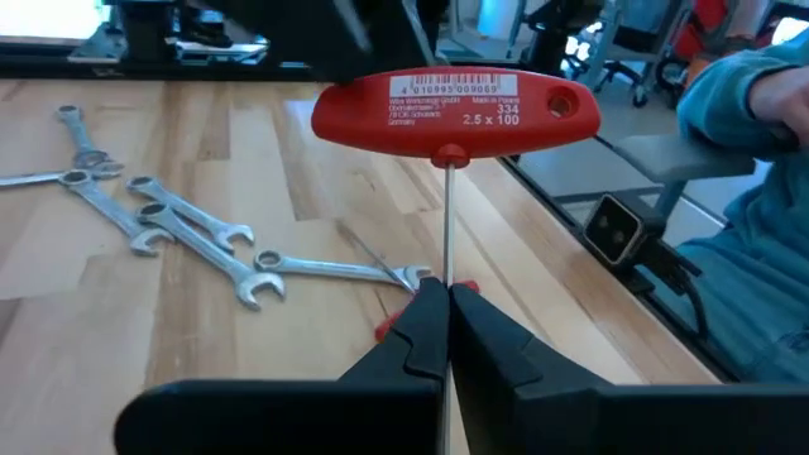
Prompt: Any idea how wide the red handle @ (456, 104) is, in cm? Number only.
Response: 2.6

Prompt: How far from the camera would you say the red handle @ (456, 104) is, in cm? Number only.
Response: 10.6

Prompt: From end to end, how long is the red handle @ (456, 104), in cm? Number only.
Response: 7.7

